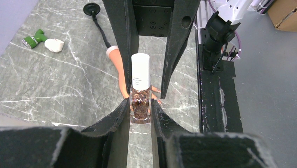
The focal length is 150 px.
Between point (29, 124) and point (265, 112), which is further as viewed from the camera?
point (265, 112)

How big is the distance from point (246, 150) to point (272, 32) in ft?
2.620

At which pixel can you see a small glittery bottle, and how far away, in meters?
(141,111), 0.150 meters

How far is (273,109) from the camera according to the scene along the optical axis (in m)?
0.474

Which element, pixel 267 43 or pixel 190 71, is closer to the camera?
pixel 190 71

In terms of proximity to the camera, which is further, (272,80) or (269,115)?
(272,80)

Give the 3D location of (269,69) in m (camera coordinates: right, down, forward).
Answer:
(0.440, -0.057, 0.542)

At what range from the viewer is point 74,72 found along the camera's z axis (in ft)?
1.690

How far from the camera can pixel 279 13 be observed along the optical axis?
0.612m

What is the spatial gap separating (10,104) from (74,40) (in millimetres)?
292

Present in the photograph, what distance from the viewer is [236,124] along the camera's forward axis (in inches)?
17.56

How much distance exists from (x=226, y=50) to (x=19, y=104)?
0.726 m

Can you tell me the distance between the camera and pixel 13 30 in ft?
1.889

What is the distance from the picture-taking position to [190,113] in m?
0.463

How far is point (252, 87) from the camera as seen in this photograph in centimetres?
50.6

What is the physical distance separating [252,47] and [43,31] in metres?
0.831

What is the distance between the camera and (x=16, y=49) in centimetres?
55.1

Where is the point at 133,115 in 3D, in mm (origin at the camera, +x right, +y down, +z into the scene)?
(-15, 31, 153)
